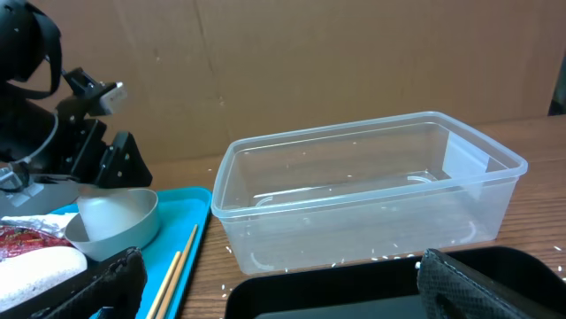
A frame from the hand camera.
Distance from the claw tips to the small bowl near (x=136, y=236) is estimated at 342 mm.
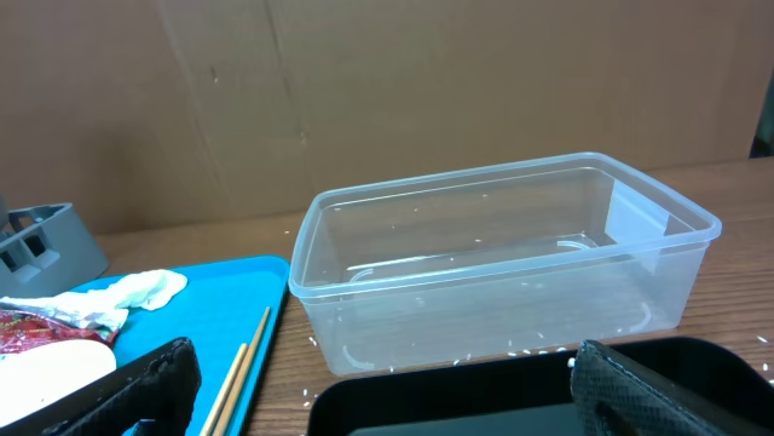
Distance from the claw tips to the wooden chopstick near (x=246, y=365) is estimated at 293 mm.
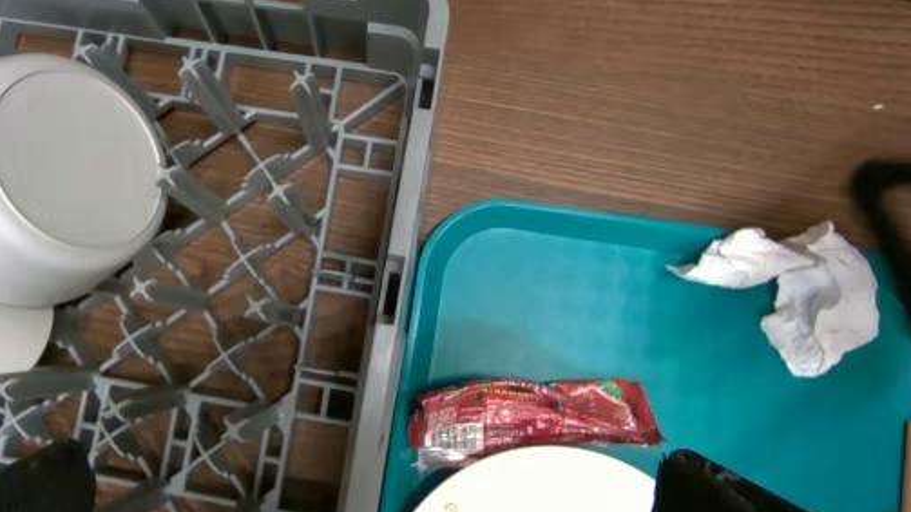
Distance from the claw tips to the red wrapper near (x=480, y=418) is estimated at 229 mm.
